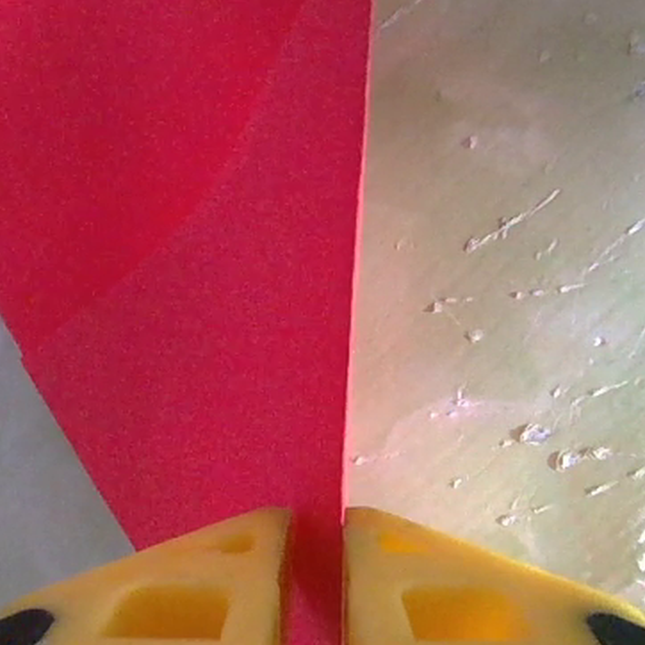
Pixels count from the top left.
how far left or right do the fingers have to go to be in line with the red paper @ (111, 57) Roughly 3.5 centimeters left.
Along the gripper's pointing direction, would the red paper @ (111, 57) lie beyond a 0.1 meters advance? nope
